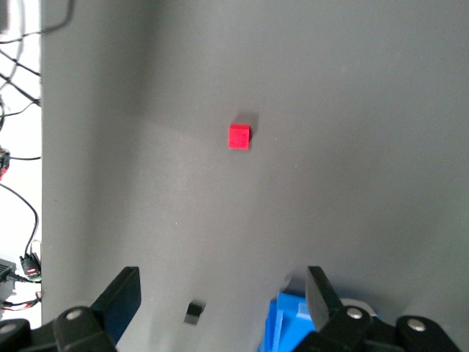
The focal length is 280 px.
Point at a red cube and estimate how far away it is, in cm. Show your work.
Position in the image: (238, 133)
Endpoints: (239, 125), (239, 149)
Size in pixels = 149 − 125 = 24 px
Real size ≈ 4.5 cm
Distance = focal length × real size / size in pixels = 280 × 4.5 / 24 = 52.5 cm
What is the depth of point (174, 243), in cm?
65.6
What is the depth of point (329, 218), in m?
0.597
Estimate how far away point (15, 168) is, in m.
0.602
